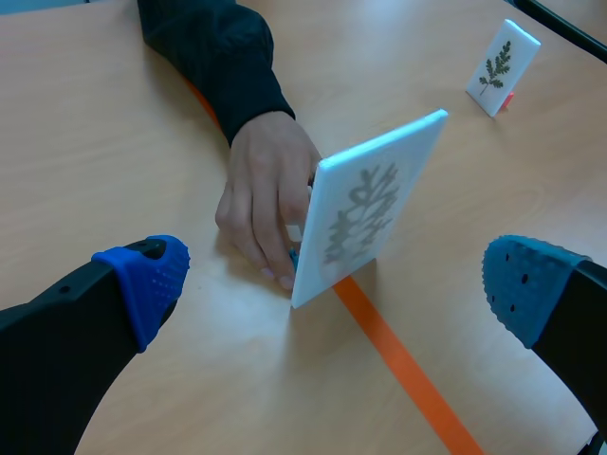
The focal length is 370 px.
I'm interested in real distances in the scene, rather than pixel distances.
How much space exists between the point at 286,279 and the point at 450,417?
0.149m

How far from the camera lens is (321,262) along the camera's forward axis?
0.793ft

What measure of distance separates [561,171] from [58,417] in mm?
466

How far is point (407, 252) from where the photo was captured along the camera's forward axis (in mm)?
319

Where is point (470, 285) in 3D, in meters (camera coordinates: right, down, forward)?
(0.136, 0.043, 0.309)

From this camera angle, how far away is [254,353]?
261mm

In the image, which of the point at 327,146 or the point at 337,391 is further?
the point at 327,146

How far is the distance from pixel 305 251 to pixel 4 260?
232 millimetres

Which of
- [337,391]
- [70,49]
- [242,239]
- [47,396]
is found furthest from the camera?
[70,49]

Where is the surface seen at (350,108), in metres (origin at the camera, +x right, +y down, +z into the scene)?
(0.048, -0.138, 0.407)

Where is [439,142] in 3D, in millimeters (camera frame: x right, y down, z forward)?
(141, -98, 394)

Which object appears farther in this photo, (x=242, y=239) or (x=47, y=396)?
(x=242, y=239)

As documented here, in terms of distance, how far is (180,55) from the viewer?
367 mm

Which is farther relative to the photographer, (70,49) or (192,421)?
(70,49)

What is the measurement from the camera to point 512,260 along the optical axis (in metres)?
0.095

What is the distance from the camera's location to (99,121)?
1.168 ft

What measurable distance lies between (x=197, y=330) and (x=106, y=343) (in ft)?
0.630

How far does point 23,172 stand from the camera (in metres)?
0.316

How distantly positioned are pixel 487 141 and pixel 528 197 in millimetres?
78

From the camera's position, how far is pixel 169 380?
24.6cm

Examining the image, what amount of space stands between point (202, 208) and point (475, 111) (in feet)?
1.077

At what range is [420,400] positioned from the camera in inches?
10.13

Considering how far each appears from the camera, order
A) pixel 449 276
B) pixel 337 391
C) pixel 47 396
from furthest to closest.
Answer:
pixel 449 276, pixel 337 391, pixel 47 396
